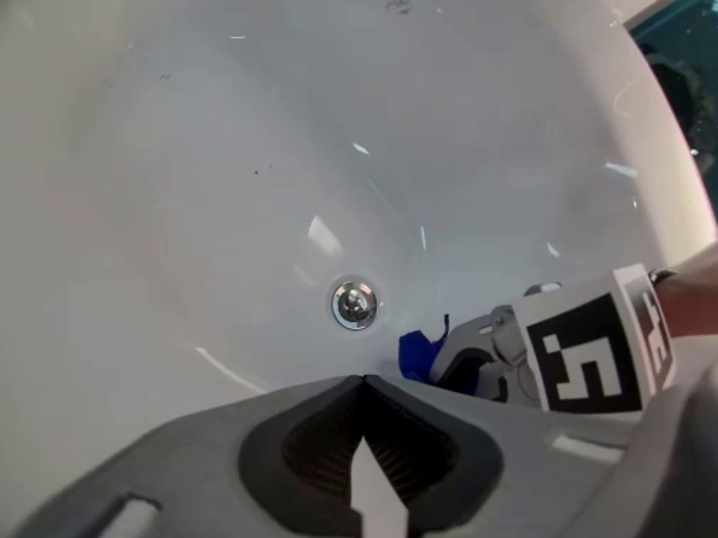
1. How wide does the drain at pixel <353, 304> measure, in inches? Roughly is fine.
3 in.
